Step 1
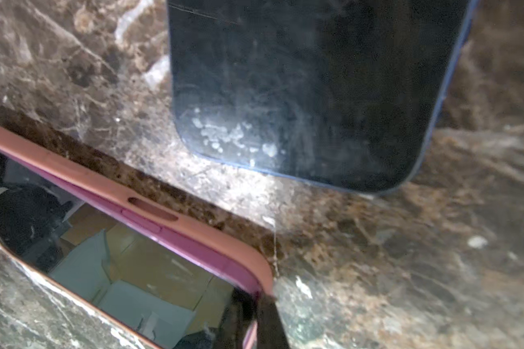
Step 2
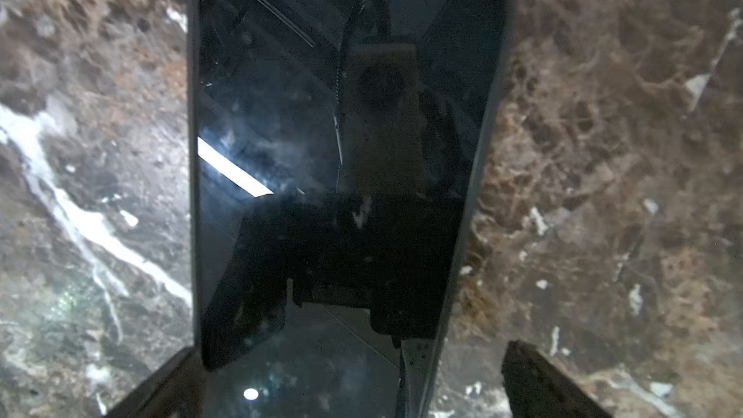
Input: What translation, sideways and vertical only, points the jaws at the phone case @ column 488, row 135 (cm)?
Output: right by 3.8; up by 5.9
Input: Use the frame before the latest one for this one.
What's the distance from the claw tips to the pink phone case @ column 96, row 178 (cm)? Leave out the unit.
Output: 7.6
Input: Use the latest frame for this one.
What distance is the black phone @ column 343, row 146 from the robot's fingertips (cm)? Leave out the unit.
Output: 6.0
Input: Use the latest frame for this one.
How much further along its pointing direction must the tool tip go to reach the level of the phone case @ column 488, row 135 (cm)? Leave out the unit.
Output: 2.1
